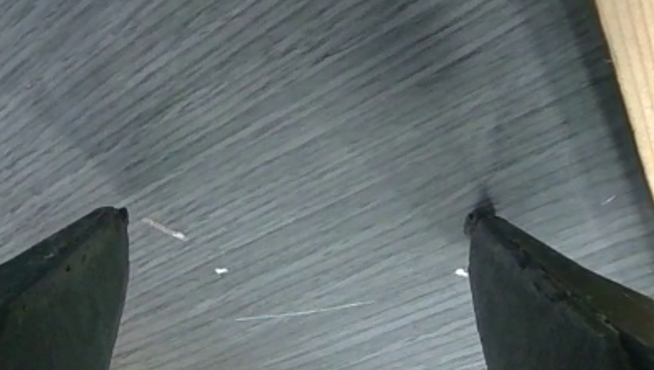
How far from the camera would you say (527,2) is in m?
0.113

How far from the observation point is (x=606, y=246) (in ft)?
0.499

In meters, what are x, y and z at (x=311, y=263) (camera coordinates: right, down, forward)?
(-0.004, 0.018, 0.165)

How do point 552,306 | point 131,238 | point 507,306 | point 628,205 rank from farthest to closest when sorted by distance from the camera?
1. point 131,238
2. point 628,205
3. point 507,306
4. point 552,306

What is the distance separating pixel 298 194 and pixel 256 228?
0.015 m

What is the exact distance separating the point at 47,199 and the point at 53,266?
5.3 centimetres

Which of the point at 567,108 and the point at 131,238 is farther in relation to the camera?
the point at 131,238

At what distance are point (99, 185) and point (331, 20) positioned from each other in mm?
66

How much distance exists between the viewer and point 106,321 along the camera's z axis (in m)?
0.135

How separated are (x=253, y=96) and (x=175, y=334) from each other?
0.282 ft

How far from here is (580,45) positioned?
118mm

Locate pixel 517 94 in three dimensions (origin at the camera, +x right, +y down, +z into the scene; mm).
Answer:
(34, -16, 126)

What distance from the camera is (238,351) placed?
195mm

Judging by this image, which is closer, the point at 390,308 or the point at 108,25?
the point at 108,25

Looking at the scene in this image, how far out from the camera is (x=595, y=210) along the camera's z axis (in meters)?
0.145

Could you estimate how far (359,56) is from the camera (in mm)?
123

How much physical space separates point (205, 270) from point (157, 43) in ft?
0.209

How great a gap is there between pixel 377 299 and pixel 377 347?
0.067ft

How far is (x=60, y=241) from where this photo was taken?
0.123 m

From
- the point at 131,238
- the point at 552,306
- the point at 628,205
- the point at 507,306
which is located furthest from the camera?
the point at 131,238

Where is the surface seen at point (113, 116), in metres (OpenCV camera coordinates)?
(-0.042, -0.014, 0.138)

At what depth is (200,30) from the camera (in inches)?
4.82

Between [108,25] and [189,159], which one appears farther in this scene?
[189,159]
